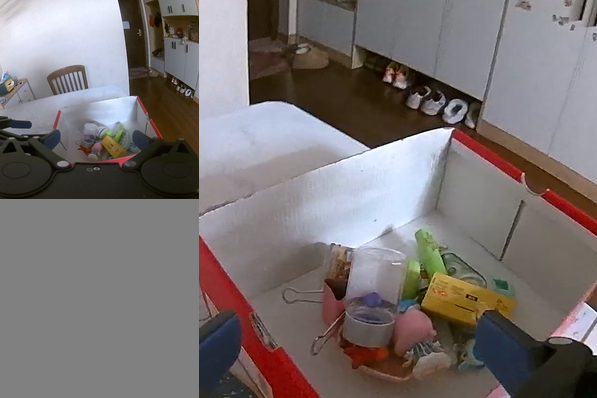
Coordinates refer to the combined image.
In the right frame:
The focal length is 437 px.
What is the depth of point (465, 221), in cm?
45.6
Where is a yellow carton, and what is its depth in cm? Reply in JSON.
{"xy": [466, 302], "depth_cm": 32.3}
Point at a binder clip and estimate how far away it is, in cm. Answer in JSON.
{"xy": [300, 295], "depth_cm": 38.0}
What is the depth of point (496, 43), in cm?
188.1
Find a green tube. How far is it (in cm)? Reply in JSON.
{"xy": [432, 250], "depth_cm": 39.8}
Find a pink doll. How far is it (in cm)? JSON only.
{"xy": [417, 331], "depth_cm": 31.4}
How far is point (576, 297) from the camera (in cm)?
36.3
